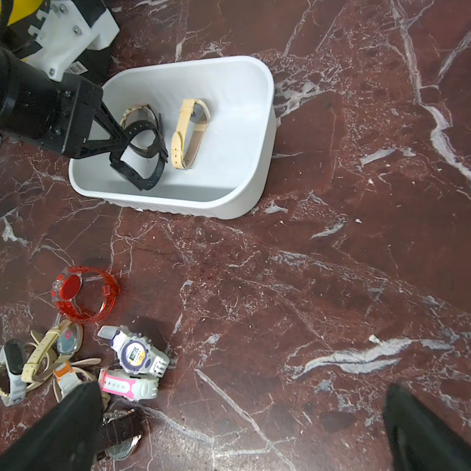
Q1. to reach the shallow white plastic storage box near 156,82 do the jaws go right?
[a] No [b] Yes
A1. [a]

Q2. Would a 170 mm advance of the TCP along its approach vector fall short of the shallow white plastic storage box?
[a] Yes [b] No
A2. [a]

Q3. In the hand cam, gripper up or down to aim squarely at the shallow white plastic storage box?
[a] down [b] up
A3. [b]

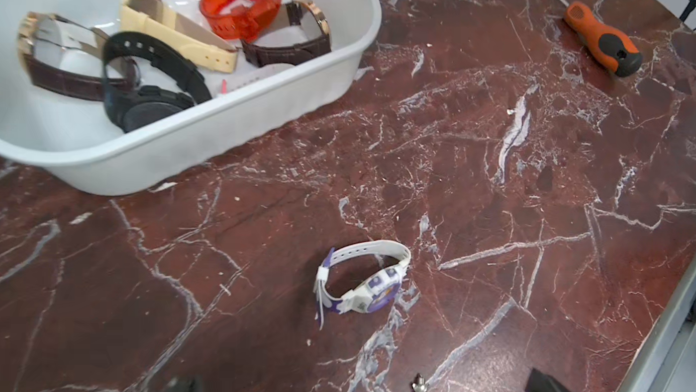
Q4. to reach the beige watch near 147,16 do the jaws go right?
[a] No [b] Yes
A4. [a]

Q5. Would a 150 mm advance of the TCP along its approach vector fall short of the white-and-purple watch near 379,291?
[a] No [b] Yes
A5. [a]

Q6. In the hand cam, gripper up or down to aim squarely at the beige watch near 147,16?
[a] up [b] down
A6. [a]

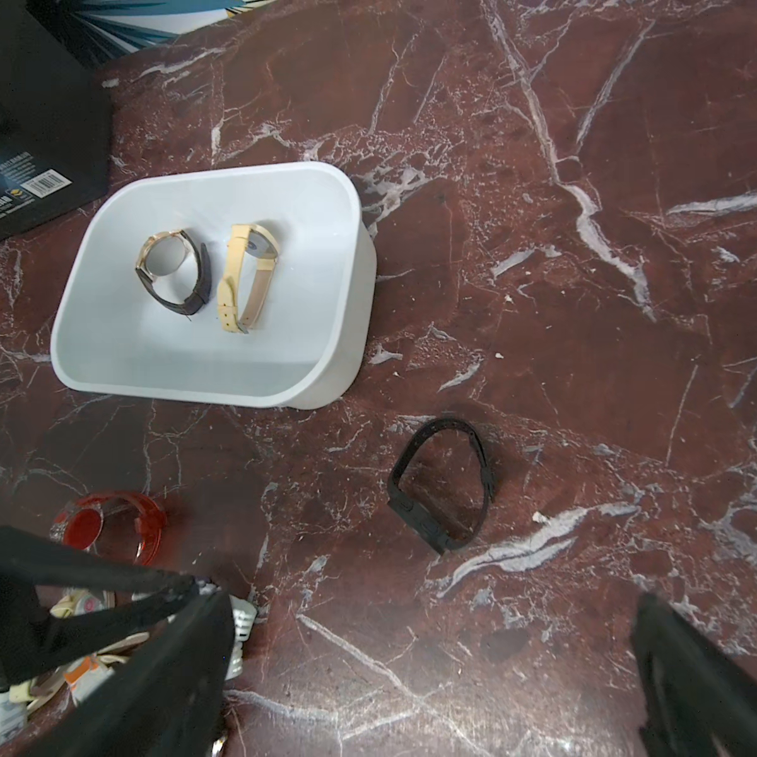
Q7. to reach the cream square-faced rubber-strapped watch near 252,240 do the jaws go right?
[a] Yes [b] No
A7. [b]

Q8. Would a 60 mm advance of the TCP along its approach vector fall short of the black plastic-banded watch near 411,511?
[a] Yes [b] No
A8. [a]

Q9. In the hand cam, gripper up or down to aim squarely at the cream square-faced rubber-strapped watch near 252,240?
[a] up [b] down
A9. [a]

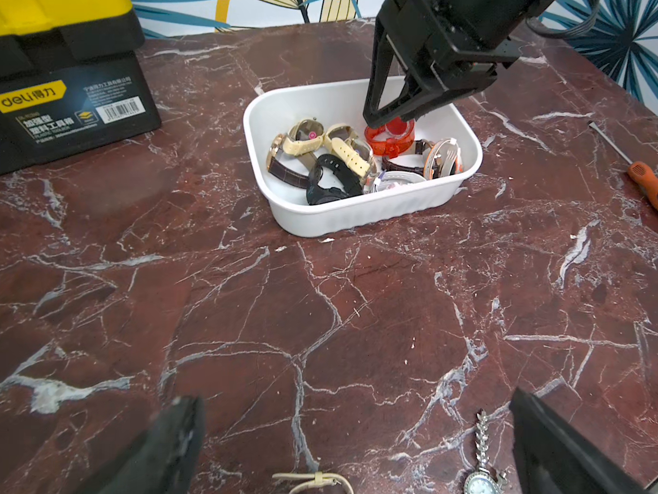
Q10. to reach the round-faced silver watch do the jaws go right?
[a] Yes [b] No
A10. [a]

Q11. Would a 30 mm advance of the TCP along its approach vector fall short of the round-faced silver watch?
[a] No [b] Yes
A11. [b]

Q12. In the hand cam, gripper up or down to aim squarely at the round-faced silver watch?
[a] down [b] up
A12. [a]

